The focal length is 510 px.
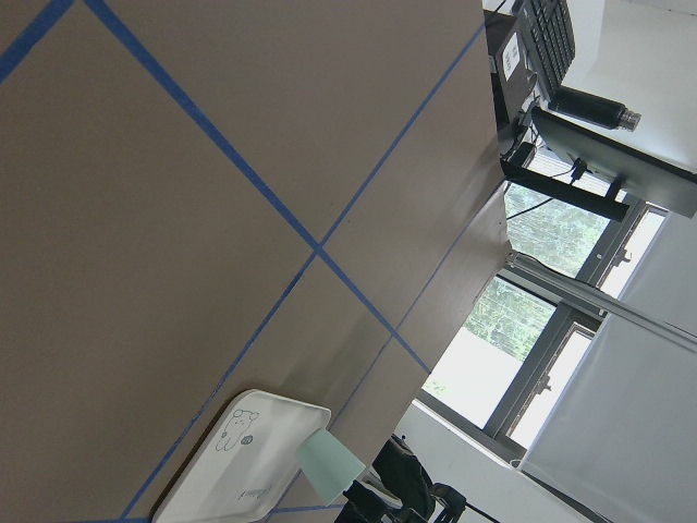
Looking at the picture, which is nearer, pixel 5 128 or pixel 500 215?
pixel 5 128

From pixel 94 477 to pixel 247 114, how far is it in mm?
403

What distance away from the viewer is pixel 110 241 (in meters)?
0.409

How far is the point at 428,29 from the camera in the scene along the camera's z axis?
2.004ft

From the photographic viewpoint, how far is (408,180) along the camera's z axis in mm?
750

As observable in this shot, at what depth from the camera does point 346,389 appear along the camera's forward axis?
3.086 ft

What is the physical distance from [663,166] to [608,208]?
0.280 metres

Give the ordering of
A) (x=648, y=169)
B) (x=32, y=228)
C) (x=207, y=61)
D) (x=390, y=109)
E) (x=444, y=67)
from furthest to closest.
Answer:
(x=648, y=169)
(x=444, y=67)
(x=390, y=109)
(x=207, y=61)
(x=32, y=228)

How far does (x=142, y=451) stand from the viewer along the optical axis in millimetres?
564

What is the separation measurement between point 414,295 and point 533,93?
598 mm

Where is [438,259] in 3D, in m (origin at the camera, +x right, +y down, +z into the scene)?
(0.176, -0.008, 0.989)

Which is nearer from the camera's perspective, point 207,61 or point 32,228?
point 32,228

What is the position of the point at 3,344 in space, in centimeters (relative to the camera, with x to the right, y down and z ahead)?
(-26.0, 6.1, 37.9)

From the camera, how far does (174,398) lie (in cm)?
56.4

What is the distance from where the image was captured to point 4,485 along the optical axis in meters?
0.440

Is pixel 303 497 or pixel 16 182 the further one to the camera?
pixel 303 497

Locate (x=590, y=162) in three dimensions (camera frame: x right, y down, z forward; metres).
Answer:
(0.509, -0.212, 1.062)

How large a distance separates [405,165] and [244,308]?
309 millimetres

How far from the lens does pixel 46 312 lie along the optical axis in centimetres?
39.4

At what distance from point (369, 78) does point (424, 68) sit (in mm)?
112

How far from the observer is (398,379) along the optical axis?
1.142 m

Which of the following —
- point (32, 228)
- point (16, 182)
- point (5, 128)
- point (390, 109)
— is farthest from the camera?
point (390, 109)

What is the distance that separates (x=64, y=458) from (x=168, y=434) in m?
0.124
